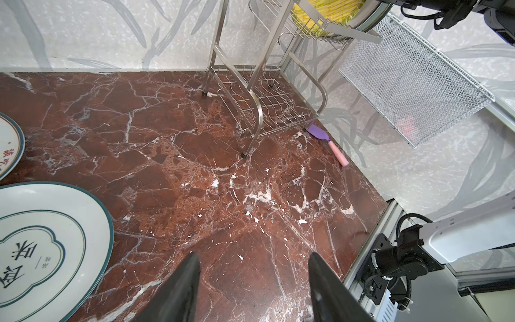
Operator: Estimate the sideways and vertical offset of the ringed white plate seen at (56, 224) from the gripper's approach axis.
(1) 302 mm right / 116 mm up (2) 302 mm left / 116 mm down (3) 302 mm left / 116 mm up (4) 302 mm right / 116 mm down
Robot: 2
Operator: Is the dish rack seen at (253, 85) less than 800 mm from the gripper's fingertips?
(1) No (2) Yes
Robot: 2
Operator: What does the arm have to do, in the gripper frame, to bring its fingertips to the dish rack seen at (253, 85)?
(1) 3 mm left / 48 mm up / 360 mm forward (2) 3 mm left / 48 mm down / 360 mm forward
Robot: 1
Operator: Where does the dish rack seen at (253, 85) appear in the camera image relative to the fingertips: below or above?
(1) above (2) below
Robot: 1
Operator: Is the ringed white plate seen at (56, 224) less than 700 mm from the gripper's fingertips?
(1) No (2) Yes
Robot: 2
